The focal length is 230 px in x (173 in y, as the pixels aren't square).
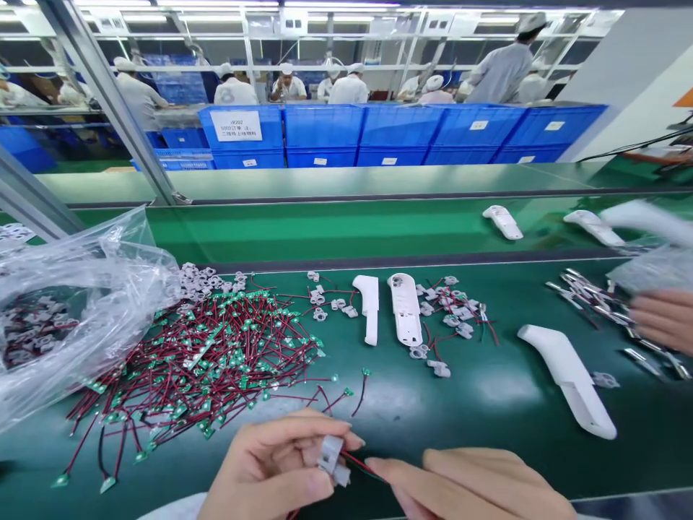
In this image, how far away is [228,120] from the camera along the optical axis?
1.270 metres

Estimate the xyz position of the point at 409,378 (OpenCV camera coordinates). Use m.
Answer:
(0.073, 0.192, 0.302)

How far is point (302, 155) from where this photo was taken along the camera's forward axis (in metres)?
1.607

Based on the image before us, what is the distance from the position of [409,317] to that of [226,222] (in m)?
0.590

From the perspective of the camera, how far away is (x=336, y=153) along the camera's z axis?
1678 mm

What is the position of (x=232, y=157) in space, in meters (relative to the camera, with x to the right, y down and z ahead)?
(-0.814, -0.977, 1.489)

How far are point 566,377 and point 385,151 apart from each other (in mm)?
1919

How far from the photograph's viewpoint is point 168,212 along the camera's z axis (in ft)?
1.918

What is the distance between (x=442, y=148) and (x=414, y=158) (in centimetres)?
21.5

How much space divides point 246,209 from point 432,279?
52.1 cm

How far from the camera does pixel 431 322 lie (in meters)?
0.366

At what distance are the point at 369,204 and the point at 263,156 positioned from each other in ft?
4.376

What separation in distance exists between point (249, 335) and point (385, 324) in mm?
195

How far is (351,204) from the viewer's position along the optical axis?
0.667m

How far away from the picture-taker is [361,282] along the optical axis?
38.5 centimetres

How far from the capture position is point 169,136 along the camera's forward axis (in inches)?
80.33

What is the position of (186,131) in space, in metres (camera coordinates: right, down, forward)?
(-1.671, -1.803, 2.070)

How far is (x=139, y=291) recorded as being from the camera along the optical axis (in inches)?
10.09
